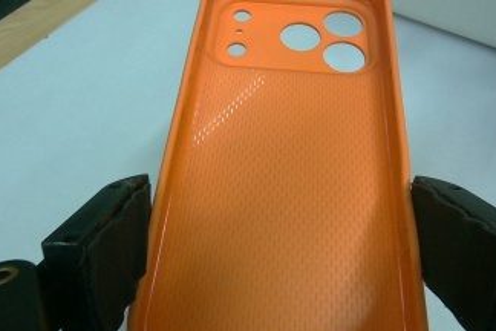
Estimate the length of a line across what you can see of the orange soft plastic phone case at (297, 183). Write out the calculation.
Real span ≈ 6.8 cm
Edges: (159, 183), (409, 183)
Apparent span = 409 - 159 = 250 px
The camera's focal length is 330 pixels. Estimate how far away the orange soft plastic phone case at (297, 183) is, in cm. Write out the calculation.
Depth = focal length × real span / apparent span = 330 × 6.8 / 250 = 9.0 cm
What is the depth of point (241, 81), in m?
0.112
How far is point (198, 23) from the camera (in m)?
0.118
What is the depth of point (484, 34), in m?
0.232
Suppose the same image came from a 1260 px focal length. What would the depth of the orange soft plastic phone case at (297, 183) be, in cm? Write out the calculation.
Depth = focal length × real span / apparent span = 1260 × 6.8 / 250 = 34.3 cm
